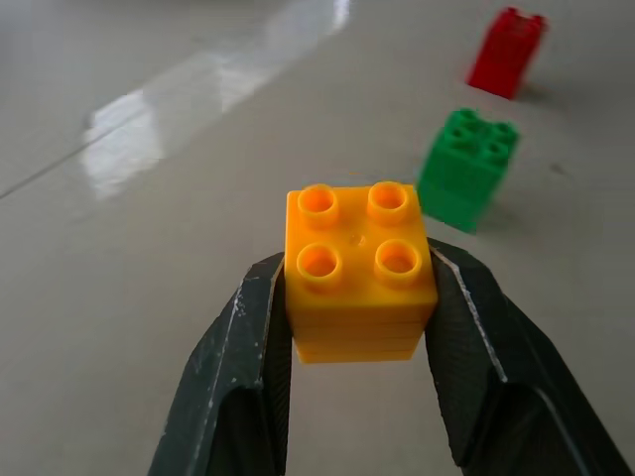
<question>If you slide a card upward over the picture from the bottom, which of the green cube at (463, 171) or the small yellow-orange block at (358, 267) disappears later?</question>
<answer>the green cube</answer>
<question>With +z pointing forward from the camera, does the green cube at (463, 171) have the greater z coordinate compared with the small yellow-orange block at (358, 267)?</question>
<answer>yes</answer>
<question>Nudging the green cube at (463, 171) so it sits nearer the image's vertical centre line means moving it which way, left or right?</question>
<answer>left</answer>
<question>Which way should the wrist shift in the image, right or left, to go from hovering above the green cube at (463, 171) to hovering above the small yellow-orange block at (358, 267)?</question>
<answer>left</answer>
